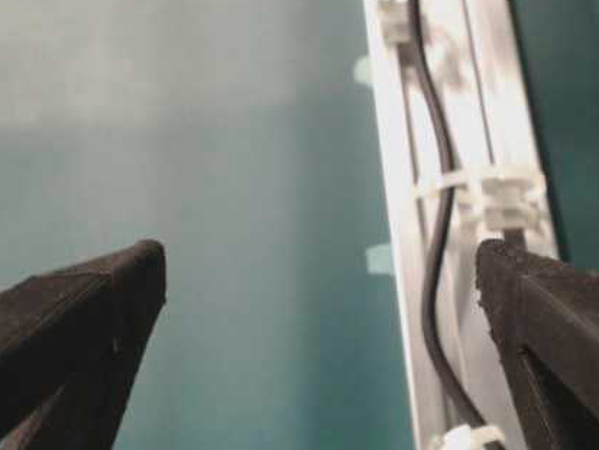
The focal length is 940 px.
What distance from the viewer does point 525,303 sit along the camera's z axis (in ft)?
0.413

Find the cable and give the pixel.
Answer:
(437,238)

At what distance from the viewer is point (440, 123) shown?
37.5cm

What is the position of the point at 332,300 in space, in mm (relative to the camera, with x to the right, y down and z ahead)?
(13, 29, 364)

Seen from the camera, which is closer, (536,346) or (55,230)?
(536,346)

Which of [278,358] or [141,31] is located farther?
[141,31]

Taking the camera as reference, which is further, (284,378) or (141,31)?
(141,31)

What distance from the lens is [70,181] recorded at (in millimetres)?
401

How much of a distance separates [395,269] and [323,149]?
2.75 inches

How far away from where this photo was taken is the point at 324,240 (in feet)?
1.232

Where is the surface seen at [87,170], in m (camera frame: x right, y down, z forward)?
(-0.090, -0.023, 0.402)

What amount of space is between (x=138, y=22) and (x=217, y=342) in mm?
161

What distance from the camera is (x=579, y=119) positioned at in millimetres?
387

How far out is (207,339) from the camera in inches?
14.27

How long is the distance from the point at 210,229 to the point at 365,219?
63 mm

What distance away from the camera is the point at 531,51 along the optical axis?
0.404 m

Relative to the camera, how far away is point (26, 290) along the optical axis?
0.115m
